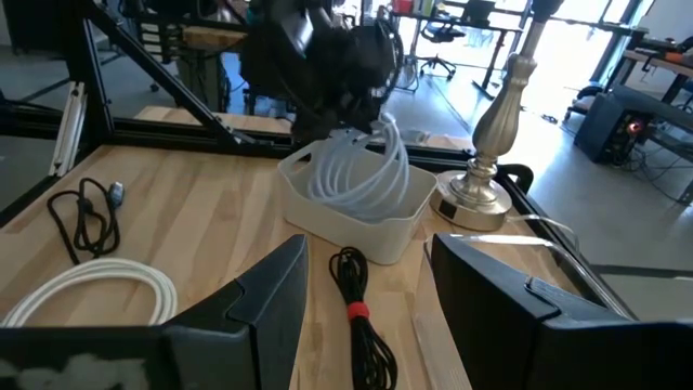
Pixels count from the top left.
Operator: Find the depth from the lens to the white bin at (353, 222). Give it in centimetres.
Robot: Approximately 43.8 centimetres
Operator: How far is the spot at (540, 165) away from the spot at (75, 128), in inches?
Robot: Approximately 124.6 inches
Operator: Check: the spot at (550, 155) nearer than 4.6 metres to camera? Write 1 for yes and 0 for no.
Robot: 1
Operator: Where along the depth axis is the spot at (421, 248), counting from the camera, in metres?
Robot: Approximately 0.489 metres
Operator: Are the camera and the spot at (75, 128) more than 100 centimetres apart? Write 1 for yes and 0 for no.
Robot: 0
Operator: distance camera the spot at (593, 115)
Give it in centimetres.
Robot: Approximately 320.1 centimetres
